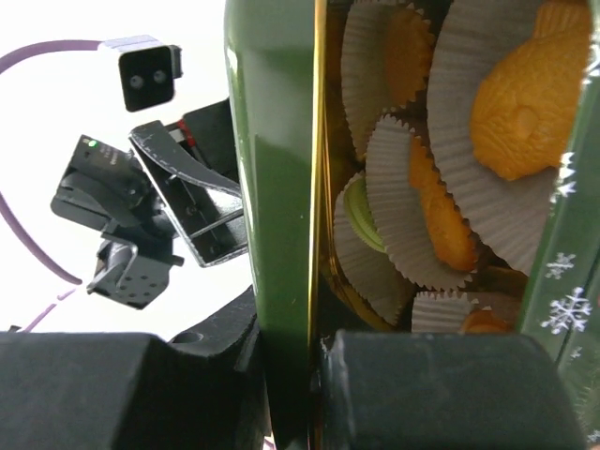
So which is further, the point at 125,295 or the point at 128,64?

That would be the point at 125,295.

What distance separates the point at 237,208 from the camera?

The point at 237,208 sits about 22.1cm away.

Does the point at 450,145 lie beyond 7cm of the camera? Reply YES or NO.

YES

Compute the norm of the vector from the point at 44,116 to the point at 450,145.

Roughly 64.7cm in a straight line.

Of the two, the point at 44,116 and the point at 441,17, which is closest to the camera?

The closer one is the point at 441,17.

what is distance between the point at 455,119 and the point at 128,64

Looks like 21.3cm.

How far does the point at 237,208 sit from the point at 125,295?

20.3cm or so.

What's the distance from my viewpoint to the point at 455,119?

12.7cm from the camera.

